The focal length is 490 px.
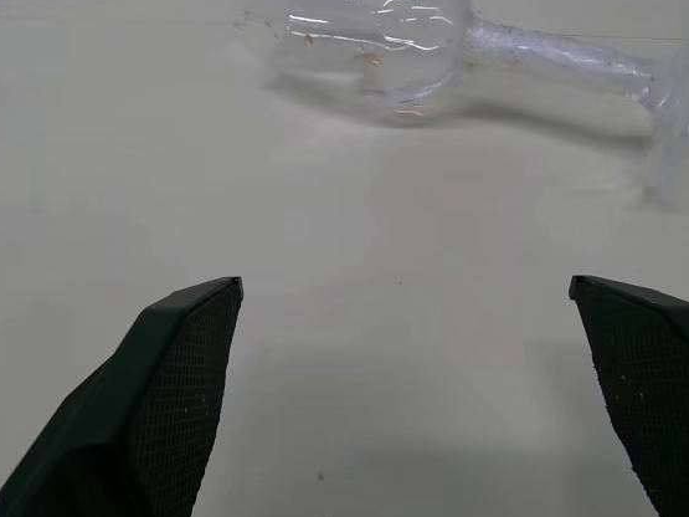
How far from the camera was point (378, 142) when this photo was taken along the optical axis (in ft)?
0.670

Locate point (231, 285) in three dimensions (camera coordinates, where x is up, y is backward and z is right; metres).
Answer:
(-0.005, -0.097, -0.022)

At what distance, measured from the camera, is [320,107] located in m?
0.214

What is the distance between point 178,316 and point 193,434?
0.060 feet

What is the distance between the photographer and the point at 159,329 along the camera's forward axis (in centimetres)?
7.1

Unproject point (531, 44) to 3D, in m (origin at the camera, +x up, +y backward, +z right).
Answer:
(0.089, -0.196, 0.077)

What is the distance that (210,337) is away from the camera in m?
0.084

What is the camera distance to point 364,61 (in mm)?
211

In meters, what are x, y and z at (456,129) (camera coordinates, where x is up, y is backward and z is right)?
(0.054, -0.203, 0.047)

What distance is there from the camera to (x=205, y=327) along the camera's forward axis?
0.082 meters

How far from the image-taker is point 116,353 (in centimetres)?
6.8

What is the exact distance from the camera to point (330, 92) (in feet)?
0.713

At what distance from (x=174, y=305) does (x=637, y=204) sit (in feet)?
0.564

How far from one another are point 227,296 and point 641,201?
161mm

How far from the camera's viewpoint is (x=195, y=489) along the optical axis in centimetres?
7.6

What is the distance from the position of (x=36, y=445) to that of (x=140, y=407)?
0.013 metres
